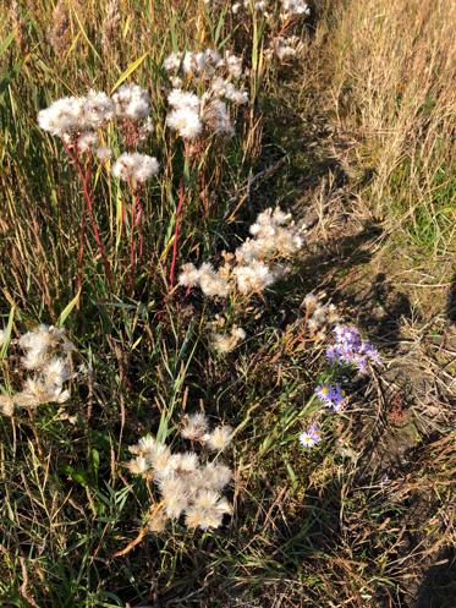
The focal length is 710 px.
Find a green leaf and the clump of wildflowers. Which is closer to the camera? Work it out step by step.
Green leaf: pixel (69, 308), depth ≈ 84.5 cm
Clump of wildflowers: pixel (186, 476), depth ≈ 72.7 cm
Compare the depths: 72.7 < 84.5
Answer: clump of wildflowers
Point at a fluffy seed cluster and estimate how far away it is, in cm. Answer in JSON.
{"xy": [250, 258], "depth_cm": 100.4}
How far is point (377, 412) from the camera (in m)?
1.078
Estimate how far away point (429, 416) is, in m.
1.095
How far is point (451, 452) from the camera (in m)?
1.039
